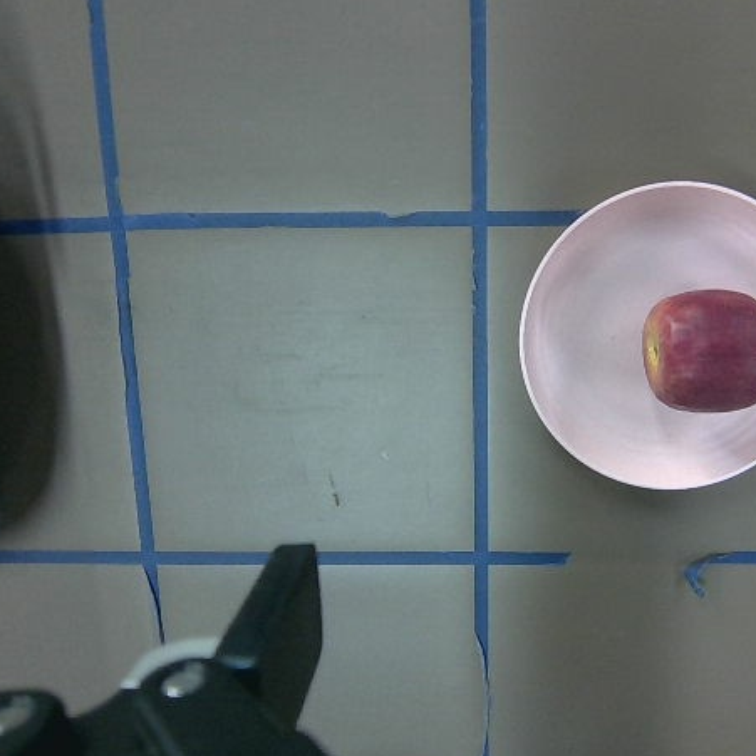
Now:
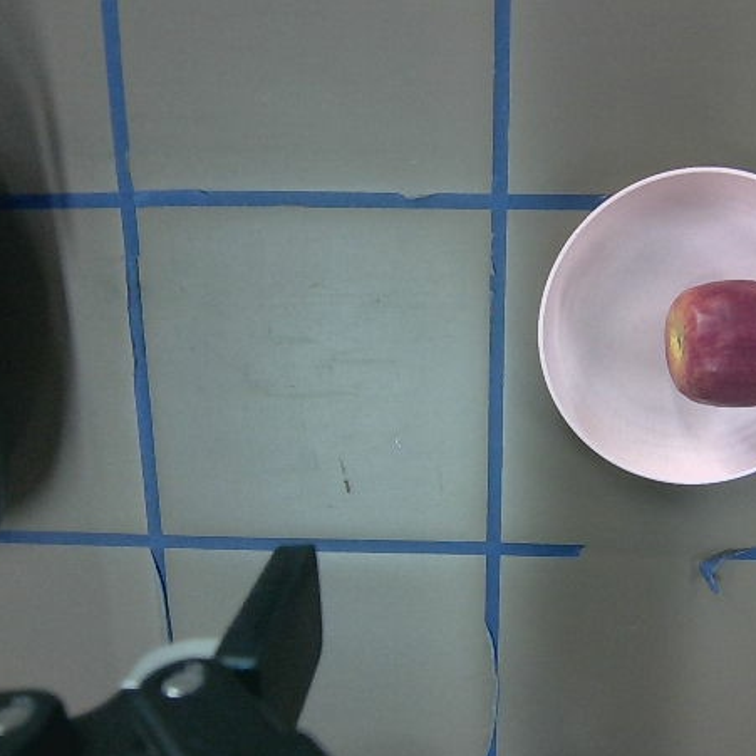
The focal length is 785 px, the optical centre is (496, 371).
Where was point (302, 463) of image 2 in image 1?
[292, 478]
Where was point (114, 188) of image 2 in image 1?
[104, 213]
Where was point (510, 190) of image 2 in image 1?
[489, 207]
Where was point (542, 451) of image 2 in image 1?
[526, 461]
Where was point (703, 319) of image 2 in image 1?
[677, 327]
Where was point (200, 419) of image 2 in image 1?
[191, 437]
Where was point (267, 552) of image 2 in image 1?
[258, 563]
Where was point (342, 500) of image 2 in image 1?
[332, 513]
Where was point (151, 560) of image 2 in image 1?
[144, 577]
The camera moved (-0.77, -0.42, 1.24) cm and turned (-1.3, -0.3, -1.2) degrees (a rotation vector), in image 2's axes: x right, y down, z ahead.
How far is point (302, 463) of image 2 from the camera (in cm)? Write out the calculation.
In image 1: (292, 478)
Lens distortion: small
With the camera's turn undone = (292, 478) rotated by (1.3, 0.3, 1.2) degrees = (295, 456)
Disparity in x = 295 - 302 = -7 px, too small to triangulate
Estimated depth ~ 53.4 cm
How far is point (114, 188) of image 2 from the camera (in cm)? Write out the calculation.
In image 1: (104, 213)
Lens distortion: small
With the camera's turn undone = (104, 213) rotated by (1.3, 0.3, 1.2) degrees = (111, 187)
Disparity in x = 111 - 114 = -3 px, too small to triangulate
Estimated depth ~ 49.6 cm
